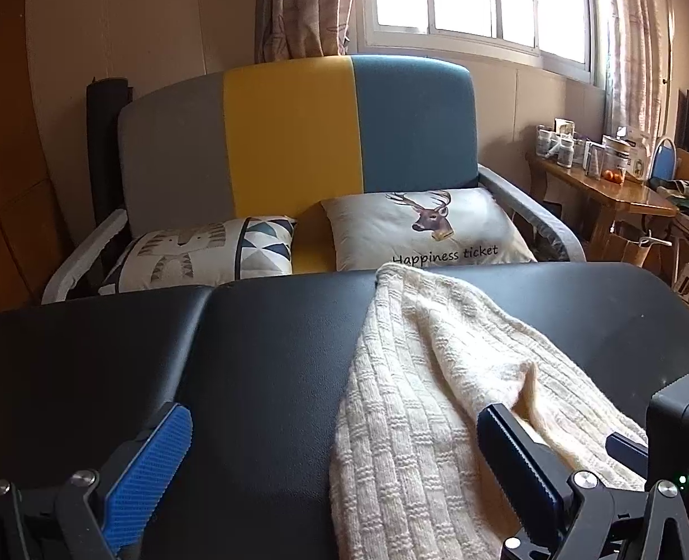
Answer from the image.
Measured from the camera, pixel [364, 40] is 103.7 centimeters away.
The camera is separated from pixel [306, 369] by 36.6 centimeters.
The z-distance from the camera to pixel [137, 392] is 33.4 centimeters.
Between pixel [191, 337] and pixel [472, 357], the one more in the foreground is pixel [472, 357].
